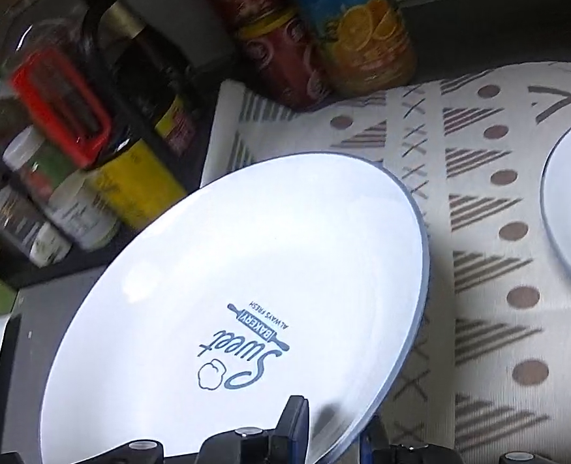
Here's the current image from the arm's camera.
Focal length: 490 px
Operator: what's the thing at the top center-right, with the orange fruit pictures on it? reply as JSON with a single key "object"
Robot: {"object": "can"}
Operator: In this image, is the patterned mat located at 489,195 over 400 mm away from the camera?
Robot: no
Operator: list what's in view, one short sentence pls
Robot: A white plate with a blue logo, part of a second white dish, a patterned mat, cans, bottles and jars, and dark gripper parts.
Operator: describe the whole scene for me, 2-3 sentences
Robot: A large white plate with a dark blue rim and a blue bakery logo sits in front of the gripper, whose dark parts show along the bottom edge. Under it is a cream cloth or mat with brown stripes, dots and crosses, and part of another white dish shows at the right edge. Cans are at the top, and assorted bottles and jars are on the dark surface at the upper left.
